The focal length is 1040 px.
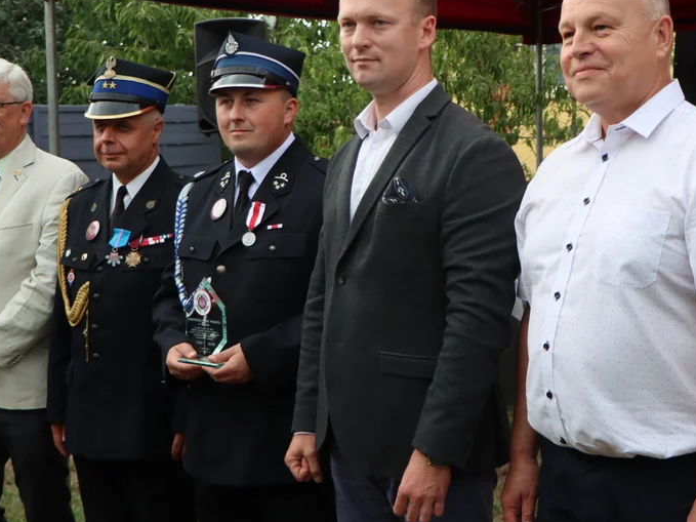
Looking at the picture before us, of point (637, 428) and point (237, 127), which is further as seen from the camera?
point (237, 127)

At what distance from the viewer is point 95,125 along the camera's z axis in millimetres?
3375

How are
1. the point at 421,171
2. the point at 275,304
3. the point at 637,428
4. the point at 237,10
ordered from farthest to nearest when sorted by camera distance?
the point at 237,10, the point at 275,304, the point at 421,171, the point at 637,428

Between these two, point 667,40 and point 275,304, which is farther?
point 275,304

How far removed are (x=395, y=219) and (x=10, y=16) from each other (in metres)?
11.9

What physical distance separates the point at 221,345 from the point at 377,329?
71 centimetres

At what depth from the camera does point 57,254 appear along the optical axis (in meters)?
3.43

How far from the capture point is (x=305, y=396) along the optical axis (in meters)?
2.58

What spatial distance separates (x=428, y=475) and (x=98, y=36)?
952cm

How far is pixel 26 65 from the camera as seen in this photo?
1251cm

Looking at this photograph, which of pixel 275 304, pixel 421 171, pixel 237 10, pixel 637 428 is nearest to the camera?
pixel 637 428

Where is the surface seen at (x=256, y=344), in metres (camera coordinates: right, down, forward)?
(-0.24, 0.22, 2.79)

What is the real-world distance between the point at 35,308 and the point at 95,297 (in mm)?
286

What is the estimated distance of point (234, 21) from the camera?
17.4 ft

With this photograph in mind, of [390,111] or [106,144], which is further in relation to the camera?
[106,144]

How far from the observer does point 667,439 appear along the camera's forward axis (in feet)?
6.11

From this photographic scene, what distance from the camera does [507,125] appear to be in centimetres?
629

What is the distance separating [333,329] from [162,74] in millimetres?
1408

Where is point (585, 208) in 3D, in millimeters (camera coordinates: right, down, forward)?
(447, -98, 1947)

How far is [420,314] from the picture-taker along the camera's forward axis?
7.46 ft

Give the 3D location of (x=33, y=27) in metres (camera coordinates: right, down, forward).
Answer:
(-3.96, -2.94, 13.21)

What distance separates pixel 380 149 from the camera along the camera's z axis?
2456mm

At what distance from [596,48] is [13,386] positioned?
2.30 metres
